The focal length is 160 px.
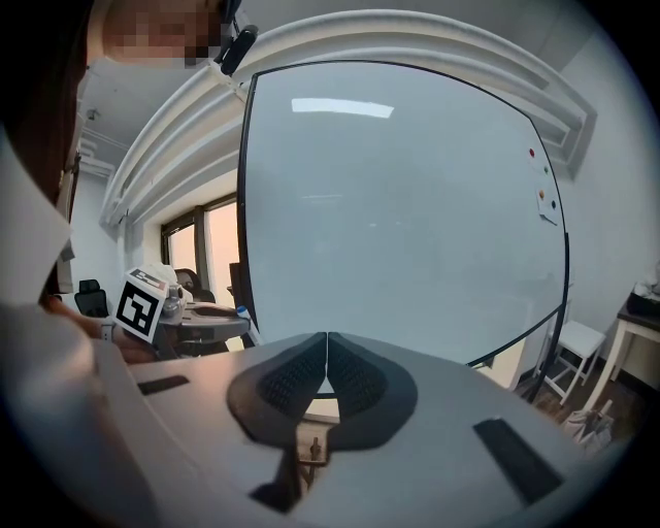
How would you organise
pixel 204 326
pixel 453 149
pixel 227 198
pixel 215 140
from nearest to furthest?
pixel 204 326 < pixel 453 149 < pixel 215 140 < pixel 227 198

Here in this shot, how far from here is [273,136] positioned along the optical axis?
0.902 ft

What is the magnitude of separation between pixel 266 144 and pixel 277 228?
0.192 meters

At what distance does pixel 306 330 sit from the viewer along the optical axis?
28.5 cm

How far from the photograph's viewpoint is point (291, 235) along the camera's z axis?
28.0 cm

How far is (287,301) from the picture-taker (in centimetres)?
28.5

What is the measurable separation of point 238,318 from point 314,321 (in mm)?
135

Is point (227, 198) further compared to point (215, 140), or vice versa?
point (227, 198)

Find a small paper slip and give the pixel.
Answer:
[545,203]

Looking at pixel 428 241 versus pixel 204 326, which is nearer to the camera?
pixel 204 326

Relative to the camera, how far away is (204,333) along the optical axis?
16.9cm

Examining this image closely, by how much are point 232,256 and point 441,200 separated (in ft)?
5.045

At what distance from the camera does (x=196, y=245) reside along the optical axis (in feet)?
4.154

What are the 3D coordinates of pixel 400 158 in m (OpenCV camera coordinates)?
(0.143, -0.207, 0.271)

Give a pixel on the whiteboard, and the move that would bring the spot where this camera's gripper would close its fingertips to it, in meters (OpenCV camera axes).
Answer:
(413, 205), offset (0.166, -0.157, 0.167)

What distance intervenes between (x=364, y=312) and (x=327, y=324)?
0.074 metres

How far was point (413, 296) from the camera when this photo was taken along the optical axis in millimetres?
278

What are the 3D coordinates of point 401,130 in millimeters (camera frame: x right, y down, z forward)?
(156, -284, 268)

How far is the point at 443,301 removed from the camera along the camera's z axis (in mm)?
276
